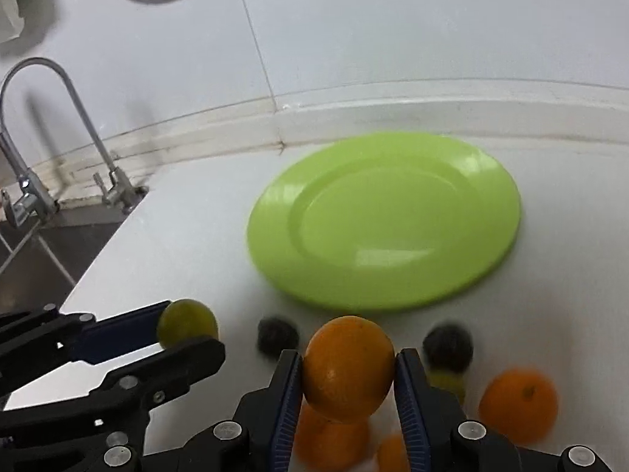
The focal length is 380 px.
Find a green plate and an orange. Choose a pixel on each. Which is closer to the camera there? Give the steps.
Green plate: pixel (388, 221), depth ≈ 28.9 cm
Orange: pixel (347, 363), depth ≈ 10.4 cm
Comparison: 10.4 < 28.9
Closer: orange
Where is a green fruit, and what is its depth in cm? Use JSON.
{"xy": [185, 319], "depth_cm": 16.2}
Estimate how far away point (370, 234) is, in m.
0.28
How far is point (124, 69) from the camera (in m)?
0.39
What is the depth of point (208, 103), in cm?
41.9
